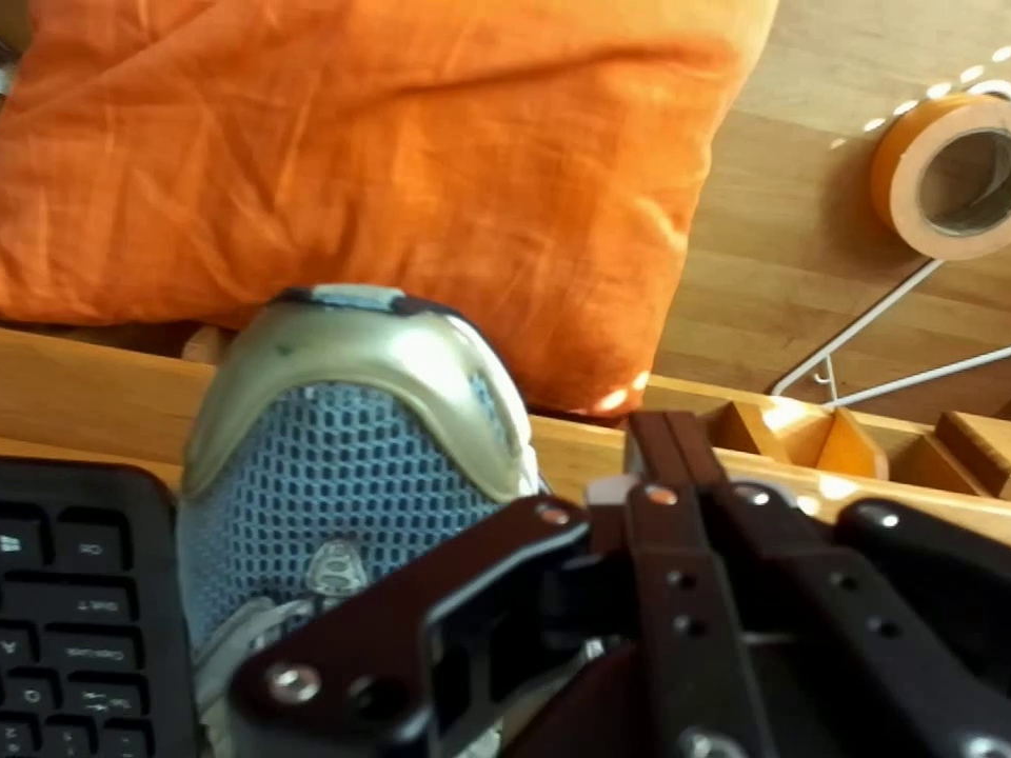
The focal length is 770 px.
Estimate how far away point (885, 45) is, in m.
0.580
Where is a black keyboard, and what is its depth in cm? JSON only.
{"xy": [12, 640], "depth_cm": 24.2}
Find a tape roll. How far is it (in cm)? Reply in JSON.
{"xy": [971, 230], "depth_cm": 60.1}
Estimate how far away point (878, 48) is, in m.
0.581
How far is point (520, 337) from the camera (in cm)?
43.5
